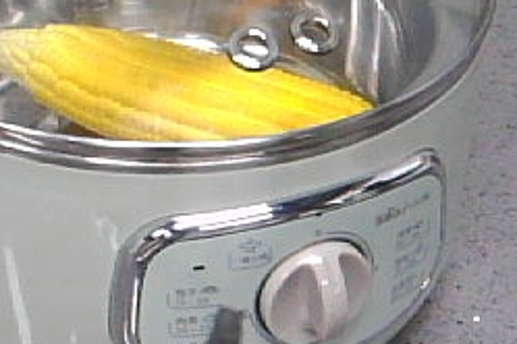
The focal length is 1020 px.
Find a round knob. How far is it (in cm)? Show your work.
Location: (312, 297)
Edge pixels: (273, 335), (358, 250)
Size in pixels = sqrt((358 - 273)^2 + (335 - 250)^2) = 120 px
True size: about 3.8 cm
Depth = focal length * true size / size in pixels = 1020 * 3.8 / 120 = 32.3 cm
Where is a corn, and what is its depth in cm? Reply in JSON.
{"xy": [131, 86], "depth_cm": 40.4}
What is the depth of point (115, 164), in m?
0.292
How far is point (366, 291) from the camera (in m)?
0.331
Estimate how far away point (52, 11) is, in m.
0.424
